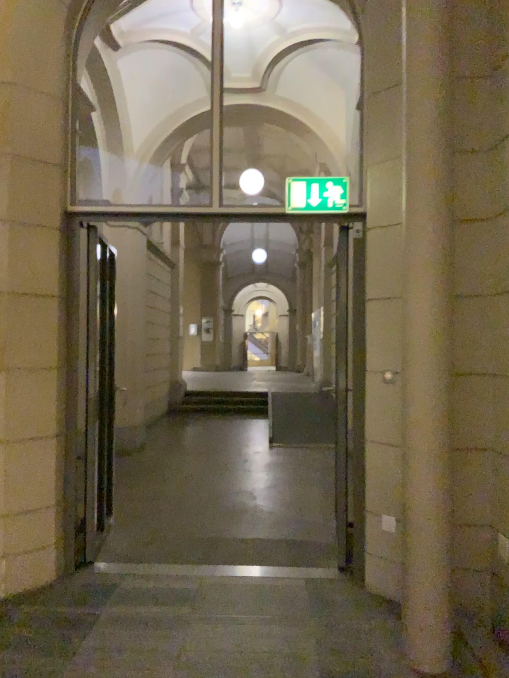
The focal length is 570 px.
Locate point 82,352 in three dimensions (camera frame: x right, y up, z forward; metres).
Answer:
(-1.07, -0.13, 3.55)

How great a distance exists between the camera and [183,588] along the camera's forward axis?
10.0 feet

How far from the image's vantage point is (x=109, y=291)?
12.9 ft

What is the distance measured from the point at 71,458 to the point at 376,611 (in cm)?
190

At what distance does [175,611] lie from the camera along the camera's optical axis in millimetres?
2805

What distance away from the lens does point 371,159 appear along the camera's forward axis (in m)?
3.36

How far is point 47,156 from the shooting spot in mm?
3191

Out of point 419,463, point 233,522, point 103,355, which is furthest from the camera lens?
point 233,522

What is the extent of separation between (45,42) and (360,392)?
8.97ft

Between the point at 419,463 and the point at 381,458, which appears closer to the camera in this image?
the point at 419,463

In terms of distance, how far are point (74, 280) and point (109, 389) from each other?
88 centimetres

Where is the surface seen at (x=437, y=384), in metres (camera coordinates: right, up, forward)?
(0.77, -0.22, 2.36)

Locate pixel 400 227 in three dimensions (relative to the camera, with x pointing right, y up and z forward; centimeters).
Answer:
(73, 51, 280)

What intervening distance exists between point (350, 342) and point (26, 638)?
2263mm

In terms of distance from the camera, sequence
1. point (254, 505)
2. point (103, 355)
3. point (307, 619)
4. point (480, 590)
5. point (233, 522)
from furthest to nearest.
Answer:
point (254, 505) → point (233, 522) → point (103, 355) → point (480, 590) → point (307, 619)

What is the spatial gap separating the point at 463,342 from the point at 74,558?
2549 millimetres

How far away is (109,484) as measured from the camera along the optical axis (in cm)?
398

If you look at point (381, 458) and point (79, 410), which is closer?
point (381, 458)

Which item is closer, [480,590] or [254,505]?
[480,590]

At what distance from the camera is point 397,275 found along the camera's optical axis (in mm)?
2980

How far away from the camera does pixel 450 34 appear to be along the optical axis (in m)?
2.45

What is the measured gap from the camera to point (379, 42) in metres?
3.27

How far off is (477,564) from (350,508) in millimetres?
792
